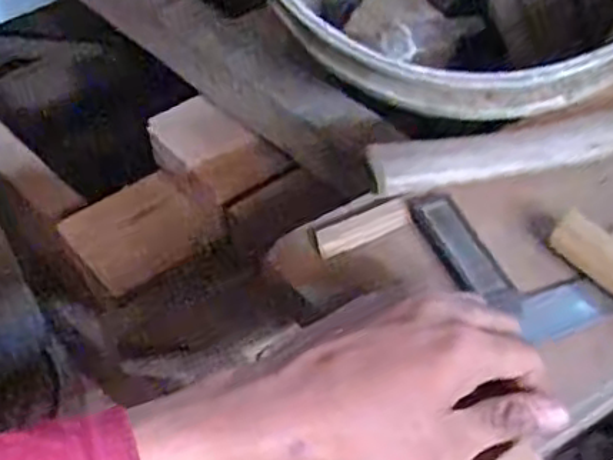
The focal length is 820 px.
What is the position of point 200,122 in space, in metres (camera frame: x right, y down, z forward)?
(-0.093, -0.095, 0.718)

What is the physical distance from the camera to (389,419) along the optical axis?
33.5 centimetres

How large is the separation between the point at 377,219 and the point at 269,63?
0.774ft

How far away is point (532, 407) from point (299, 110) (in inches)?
13.56

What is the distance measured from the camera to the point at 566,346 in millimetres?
430

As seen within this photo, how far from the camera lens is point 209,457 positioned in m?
0.328

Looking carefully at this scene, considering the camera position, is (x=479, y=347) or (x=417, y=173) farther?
(x=417, y=173)

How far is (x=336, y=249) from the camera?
18.97 inches

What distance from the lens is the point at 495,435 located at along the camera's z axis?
357 millimetres

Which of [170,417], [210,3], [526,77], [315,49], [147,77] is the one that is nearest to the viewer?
[170,417]

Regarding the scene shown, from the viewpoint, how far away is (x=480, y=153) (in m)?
0.506

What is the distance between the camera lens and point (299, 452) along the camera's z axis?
33.4cm

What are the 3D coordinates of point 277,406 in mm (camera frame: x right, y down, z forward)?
(-12, 72, 336)

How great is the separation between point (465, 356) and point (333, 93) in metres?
0.337

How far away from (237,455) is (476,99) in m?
0.246

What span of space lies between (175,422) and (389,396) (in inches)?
3.47

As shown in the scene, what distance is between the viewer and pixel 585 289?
453 mm

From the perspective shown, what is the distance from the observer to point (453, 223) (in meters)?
0.484

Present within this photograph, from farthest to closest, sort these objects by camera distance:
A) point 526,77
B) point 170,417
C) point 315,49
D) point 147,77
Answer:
point 147,77 > point 315,49 > point 526,77 > point 170,417

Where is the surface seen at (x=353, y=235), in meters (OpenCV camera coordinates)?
(0.028, 0.003, 0.487)

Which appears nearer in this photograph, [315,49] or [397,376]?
[397,376]

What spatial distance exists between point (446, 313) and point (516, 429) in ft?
0.204
